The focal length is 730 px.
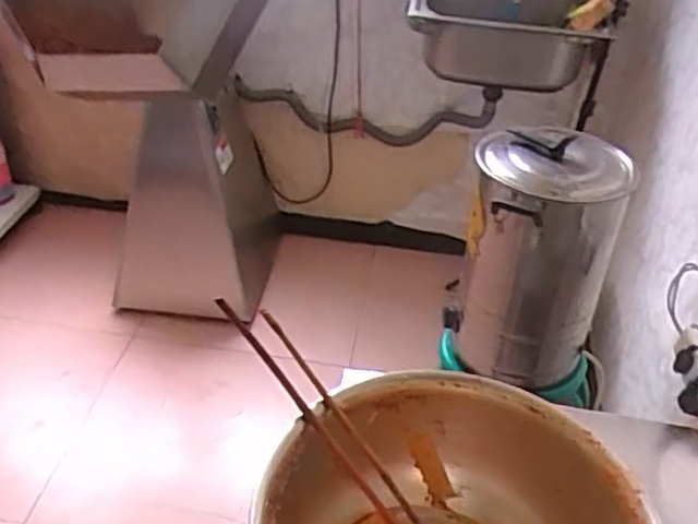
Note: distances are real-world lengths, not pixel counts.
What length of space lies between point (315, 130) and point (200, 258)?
535 millimetres

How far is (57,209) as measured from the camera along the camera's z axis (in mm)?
2391

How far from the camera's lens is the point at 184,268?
2201 millimetres

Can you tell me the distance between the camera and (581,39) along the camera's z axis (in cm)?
166.2

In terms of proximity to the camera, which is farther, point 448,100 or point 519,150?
point 448,100

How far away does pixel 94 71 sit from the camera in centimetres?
140.4

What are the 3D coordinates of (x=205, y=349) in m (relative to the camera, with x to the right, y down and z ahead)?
(-0.403, 0.247, 2.065)

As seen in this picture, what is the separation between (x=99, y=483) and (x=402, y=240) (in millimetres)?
1223

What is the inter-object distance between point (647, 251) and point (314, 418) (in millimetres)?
1104

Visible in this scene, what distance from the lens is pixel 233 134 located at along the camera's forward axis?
7.503 ft

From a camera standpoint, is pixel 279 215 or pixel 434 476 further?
pixel 279 215

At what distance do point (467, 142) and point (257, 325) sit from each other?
860 mm

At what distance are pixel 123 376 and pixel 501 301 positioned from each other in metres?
1.160

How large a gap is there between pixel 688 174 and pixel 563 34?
0.442 m

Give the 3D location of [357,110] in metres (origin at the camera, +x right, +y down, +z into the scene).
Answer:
(0.025, -0.470, 2.285)

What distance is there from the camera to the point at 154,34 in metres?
1.622

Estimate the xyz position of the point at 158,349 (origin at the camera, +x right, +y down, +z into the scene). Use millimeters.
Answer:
(-535, 247, 2066)

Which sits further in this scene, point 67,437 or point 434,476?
point 67,437

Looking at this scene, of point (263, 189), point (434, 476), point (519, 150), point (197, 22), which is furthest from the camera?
point (263, 189)

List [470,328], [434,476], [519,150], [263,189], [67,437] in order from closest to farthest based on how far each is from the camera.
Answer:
[434,476] < [519,150] < [470,328] < [67,437] < [263,189]

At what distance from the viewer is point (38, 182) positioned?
2.393 meters

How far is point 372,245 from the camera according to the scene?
8.258 feet

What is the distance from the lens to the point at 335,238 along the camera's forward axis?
8.258 ft
